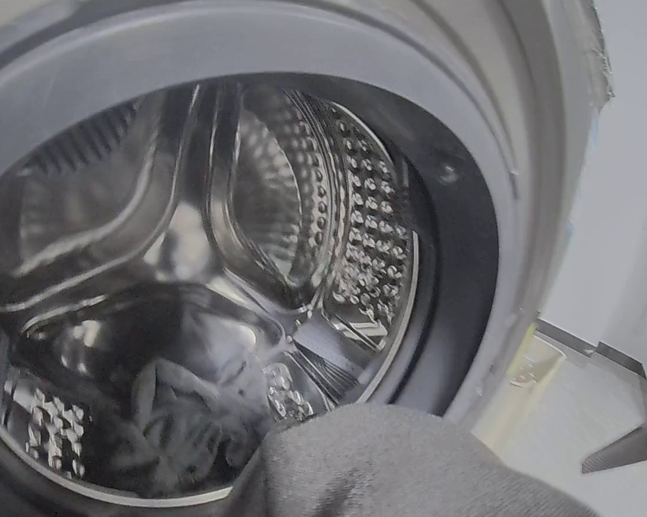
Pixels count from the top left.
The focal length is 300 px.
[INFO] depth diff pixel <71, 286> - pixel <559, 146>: 10.4 cm.
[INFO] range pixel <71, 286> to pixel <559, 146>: 44.9 cm.
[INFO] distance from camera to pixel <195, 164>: 30.3 cm.
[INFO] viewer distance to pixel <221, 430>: 26.4 cm.
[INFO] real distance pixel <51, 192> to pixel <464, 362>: 40.0 cm.
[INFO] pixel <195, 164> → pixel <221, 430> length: 27.9 cm.
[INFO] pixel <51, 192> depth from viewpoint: 23.1 cm.
